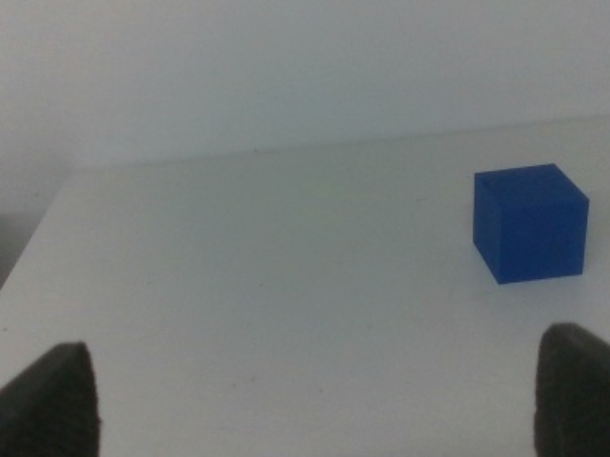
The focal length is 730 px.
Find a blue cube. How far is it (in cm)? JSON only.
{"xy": [530, 202], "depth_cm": 42.1}
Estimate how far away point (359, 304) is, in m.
0.438
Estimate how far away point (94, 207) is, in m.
0.601
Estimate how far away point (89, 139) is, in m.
0.647
